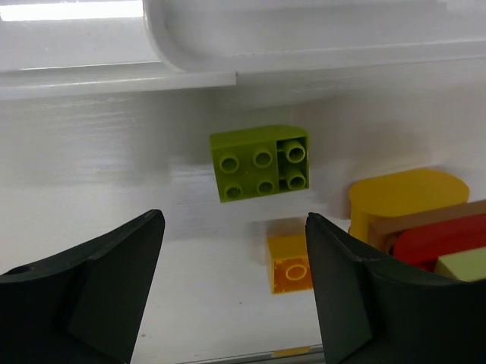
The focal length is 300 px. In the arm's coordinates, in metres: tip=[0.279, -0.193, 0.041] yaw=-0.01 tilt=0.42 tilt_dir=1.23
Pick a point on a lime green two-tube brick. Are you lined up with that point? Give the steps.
Lime green two-tube brick: pixel (259, 162)
Going straight down, the gripper lands at: (226, 191)
Offset right in the image ≈ 0.015 m
Offset up in the image ≈ 0.027 m
Image right, in the arm's axes = (cos(yaw), sin(yaw)) = (cos(-0.01), sin(-0.01)) = (1.000, -0.010)
Image up, in the arm's axes = (-sin(yaw), cos(yaw)) = (0.010, 1.000)
Move = offset right × image right + offset up × image up = 0.015 × (1.000, -0.010) + 0.027 × (0.010, 1.000) = (0.015, 0.027) m
New position = tip + move = (0.279, -0.193) + (0.015, 0.027) = (0.294, -0.166) m
Distance to move = √(0.015² + 0.027²) = 0.031 m
Lined up (within 0.02 m)? 0.031 ≥ 0.02, so no
